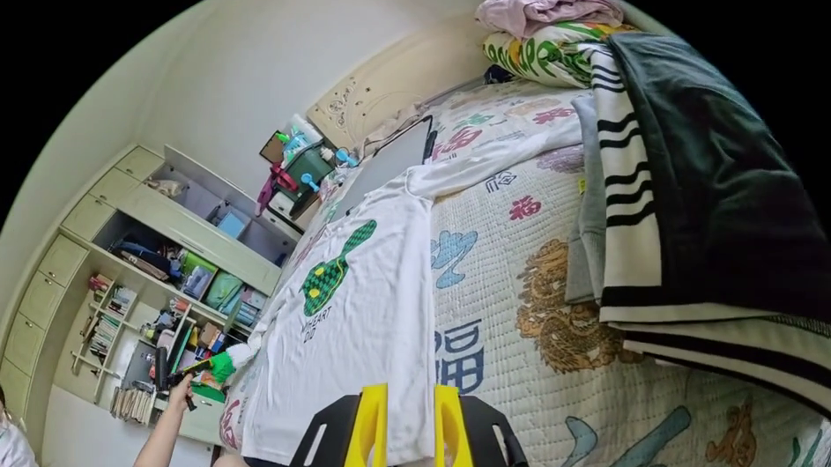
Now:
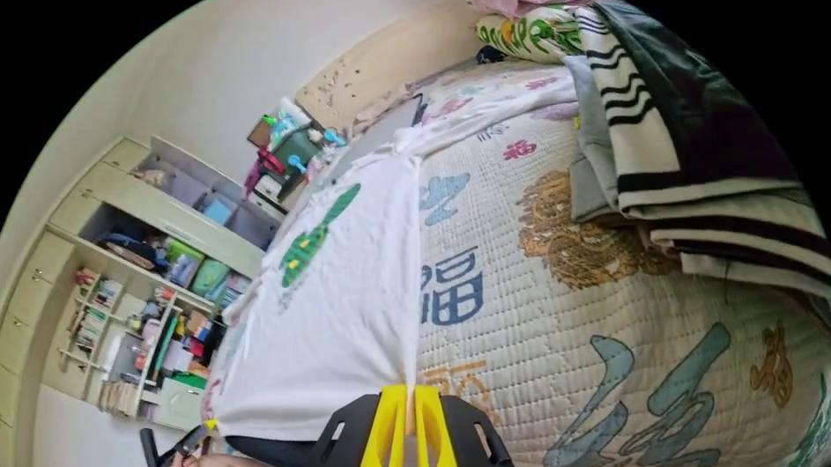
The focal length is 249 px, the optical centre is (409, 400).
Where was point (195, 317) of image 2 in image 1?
[208, 329]
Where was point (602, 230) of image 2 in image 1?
[590, 313]
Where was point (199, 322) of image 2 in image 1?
[213, 335]
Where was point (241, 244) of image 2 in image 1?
[255, 259]
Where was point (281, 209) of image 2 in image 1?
[295, 226]
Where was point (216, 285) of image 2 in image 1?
[229, 299]
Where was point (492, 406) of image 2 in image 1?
hidden
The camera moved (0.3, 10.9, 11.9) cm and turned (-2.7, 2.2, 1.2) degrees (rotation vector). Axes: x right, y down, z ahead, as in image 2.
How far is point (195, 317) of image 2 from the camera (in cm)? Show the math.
Match in image 1: (208, 329)
Lens distortion: too large to triangulate
Depth by eye ≈ 436.7 cm
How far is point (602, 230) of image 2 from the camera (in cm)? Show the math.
Match in image 1: (590, 313)
Lens distortion: too large to triangulate
Depth by eye ≈ 32.7 cm
